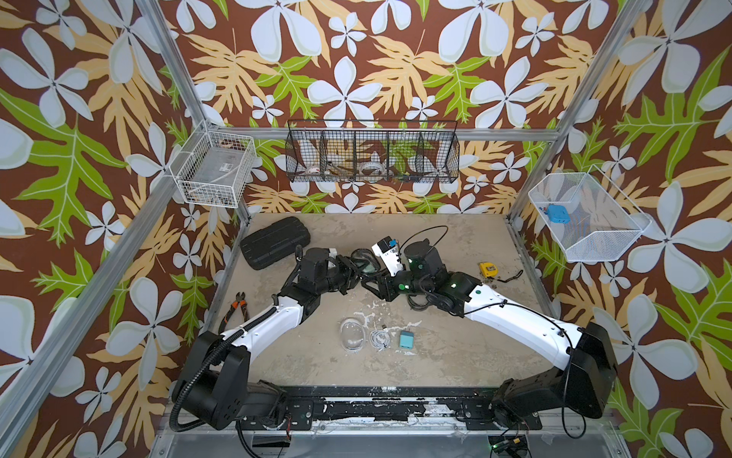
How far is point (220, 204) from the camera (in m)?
0.820
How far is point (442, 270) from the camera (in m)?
0.601
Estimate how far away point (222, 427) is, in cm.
42.9
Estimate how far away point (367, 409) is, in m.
0.770
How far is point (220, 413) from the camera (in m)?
0.414
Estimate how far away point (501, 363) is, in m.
0.848
